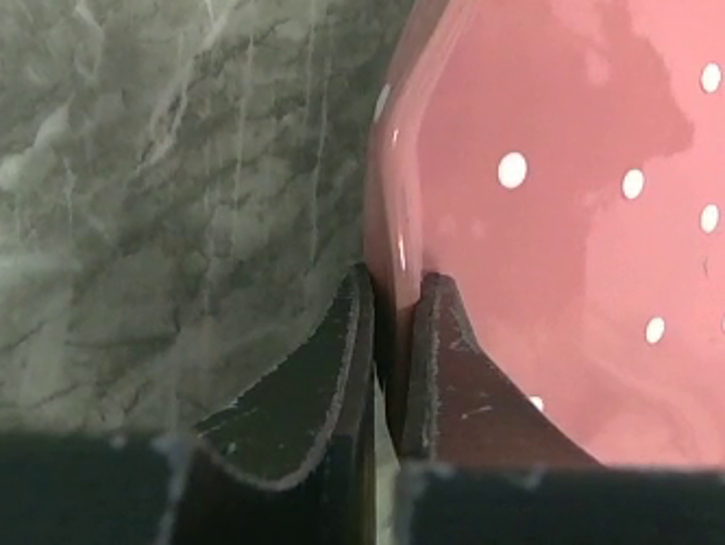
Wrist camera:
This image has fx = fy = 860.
<question>What's the depth to pixel (x=81, y=214)? Use mm. Answer in JSON.</question>
<answer>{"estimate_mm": 164}</answer>
<question>What's the camera's distance to the pink white-dotted plate near (x=708, y=99)? Use mm. Answer in JSON.</question>
<answer>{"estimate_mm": 182}</answer>
<question>Estimate the distance that separates the pink white-dotted plate near (x=708, y=99) and pixel (x=81, y=214). Use mm. Answer in JSON.</question>
<answer>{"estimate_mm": 134}</answer>
<question>Of pixel (x=355, y=354) and pixel (x=386, y=51), which lies nearer to the camera? Answer in JSON.</question>
<answer>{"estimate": "pixel (x=355, y=354)"}</answer>
<question>need distance pixel (x=593, y=153) to pixel (x=179, y=417)
Use mm. Answer in JSON.</question>
<answer>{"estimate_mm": 99}</answer>
<question>depth from camera for pixel (x=597, y=267)
Use mm. Answer in JSON.</question>
<answer>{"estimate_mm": 173}</answer>
<question>In this picture, how far from the camera is pixel (x=179, y=417)? Use mm. Answer in JSON.</question>
<answer>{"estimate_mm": 181}</answer>
<question>From the camera, how far is pixel (x=593, y=153)? Use mm. Answer in JSON.</question>
<answer>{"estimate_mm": 166}</answer>
